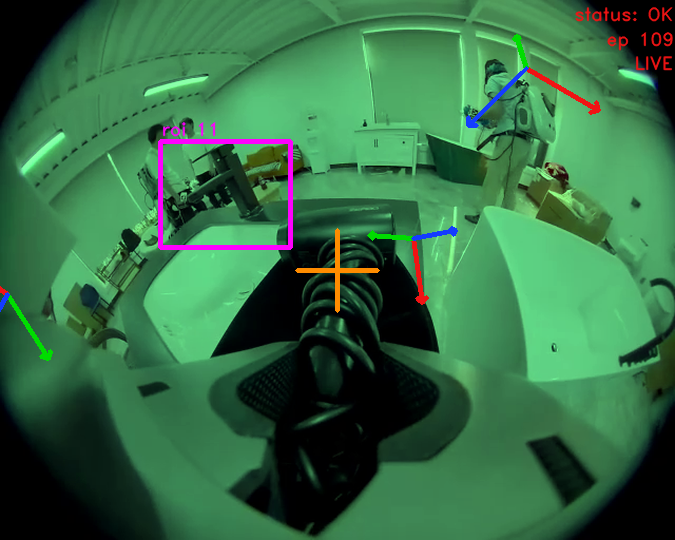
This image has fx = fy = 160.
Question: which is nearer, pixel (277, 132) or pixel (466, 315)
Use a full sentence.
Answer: Between pixel (277, 132) and pixel (466, 315), the one more in the foreground is pixel (466, 315).

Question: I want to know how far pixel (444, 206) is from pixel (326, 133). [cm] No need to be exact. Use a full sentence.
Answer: A straight line from pixel (444, 206) to pixel (326, 133) would be 263cm long.

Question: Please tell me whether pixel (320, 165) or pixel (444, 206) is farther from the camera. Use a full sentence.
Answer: Of the pair pixel (320, 165) and pixel (444, 206), the one farther out is pixel (320, 165).

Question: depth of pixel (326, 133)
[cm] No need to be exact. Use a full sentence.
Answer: Relative to the camera, pixel (326, 133) sits at a depth of 262cm.

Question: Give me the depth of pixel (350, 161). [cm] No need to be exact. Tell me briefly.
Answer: The depth at pixel (350, 161) is 294cm.

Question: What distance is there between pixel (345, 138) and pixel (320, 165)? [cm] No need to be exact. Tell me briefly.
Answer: Pixel (345, 138) and pixel (320, 165) sit about 73cm from each other.

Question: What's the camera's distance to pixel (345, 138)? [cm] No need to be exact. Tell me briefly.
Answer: Pixel (345, 138) appears at a camera distance of 262cm.

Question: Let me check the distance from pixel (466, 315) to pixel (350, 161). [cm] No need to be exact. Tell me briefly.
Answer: Straight-line distance, pixel (466, 315) to pixel (350, 161): 336cm.

